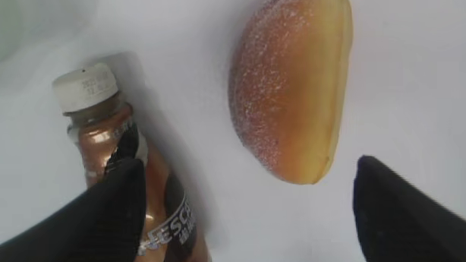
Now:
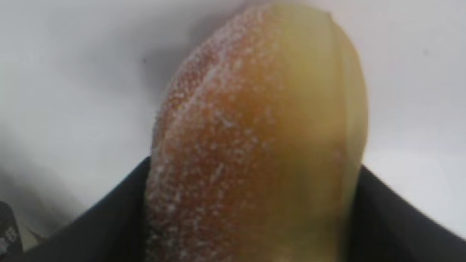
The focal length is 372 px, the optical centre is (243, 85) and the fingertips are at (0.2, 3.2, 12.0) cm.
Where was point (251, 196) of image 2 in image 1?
[300, 47]
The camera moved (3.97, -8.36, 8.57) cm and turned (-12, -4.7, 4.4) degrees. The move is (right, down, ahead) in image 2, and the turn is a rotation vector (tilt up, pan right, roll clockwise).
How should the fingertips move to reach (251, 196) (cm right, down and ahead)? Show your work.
Match in image 1: (300, 47)
Lens distortion: small
With the camera's turn undone = (300, 47) rotated by (12, 4.7, -4.4) degrees = (329, -42)
Parallax in y = -42 - 196 = -238 px
Pixels from centre = -42 - 85 = -127 px
Depth = (focal length × move down - pixels from centre × move ahead) / parallax = (372 × (-8.36) - (-127) × 8.57) / (-238) = (-3109.92 - (-1088.39)) / (-238) = -2021.53 / (-238) = 8.5 cm
Right of the camera = (x - centre x) × depth / focal length = (251 - 243) × 8.5 / 372 = 0.2 cm
Down from the camera = (y - centre y) × depth / focal length = (196 - 85) × 8.5 / 372 = 2.5 cm
From the fingertips = (right, down, depth) - fingertips = (0.2, 2.5, 8.5) - (0.2, 3.2, 12.0) = (0.0, -0.7, -3.5) cm
Between the fingers? no
